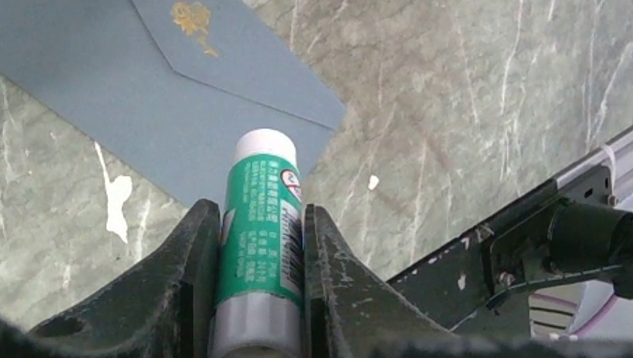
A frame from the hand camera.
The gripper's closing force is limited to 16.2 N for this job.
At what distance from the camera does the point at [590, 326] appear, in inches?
~24.4 inches

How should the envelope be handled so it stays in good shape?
Gently, without creasing it

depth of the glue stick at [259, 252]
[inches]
~5.1 inches

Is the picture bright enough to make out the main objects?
Yes, the light is even and bright enough to see the main objects clearly.

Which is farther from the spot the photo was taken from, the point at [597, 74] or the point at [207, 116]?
the point at [597, 74]

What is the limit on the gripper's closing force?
The closing force is limited to 16.2 N.

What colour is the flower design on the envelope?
The flower design is gold.

